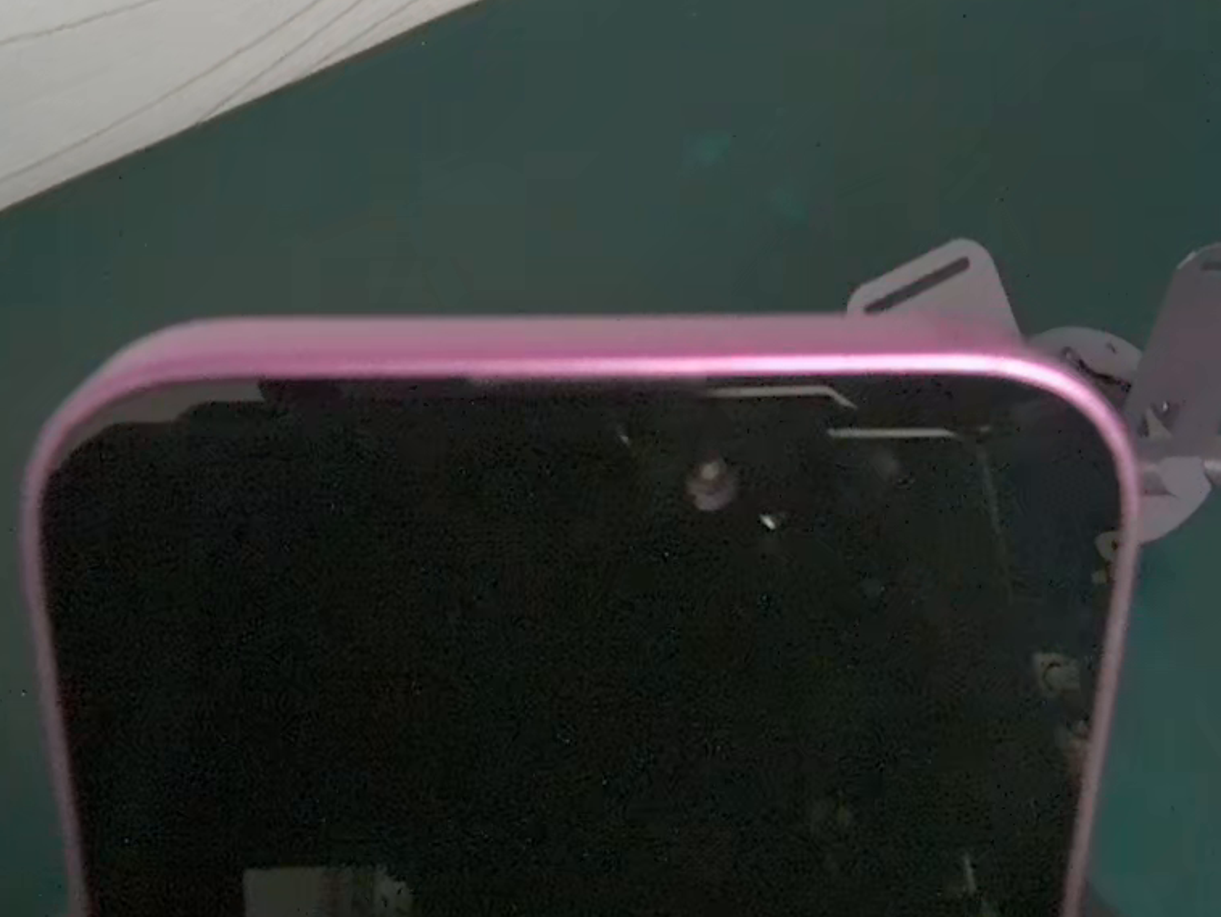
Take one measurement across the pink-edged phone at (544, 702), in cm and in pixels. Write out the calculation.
True size ≈ 7.0 cm
Edges: (60, 777), (1124, 613)
Size in the image = √((1124 − 60)² + (777 − 613)²) = 1077 px
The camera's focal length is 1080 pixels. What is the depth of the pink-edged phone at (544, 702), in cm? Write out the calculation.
Depth = focal length × true size ÷ size in the image = 1080 × 7.0 ÷ 1077 = 7.0 cm
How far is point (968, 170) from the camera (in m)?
0.49
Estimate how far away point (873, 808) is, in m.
0.07
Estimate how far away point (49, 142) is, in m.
0.47
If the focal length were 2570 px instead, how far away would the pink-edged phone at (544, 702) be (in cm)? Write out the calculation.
Depth = focal length × true size ÷ size in the image = 2570 × 7.0 ÷ 1077 = 16.7 cm
